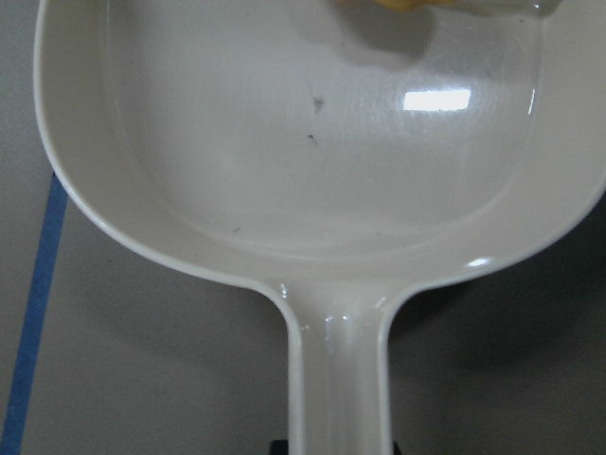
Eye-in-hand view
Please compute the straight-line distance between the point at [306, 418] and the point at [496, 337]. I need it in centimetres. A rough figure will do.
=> 10 cm
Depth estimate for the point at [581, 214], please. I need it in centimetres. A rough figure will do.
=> 15 cm
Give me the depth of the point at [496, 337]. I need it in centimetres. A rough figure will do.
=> 19 cm
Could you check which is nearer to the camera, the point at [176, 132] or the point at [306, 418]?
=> the point at [306, 418]
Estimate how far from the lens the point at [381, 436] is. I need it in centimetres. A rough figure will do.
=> 13 cm
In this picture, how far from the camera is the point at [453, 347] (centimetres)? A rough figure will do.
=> 19 cm
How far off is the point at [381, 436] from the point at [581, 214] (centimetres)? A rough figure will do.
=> 10 cm
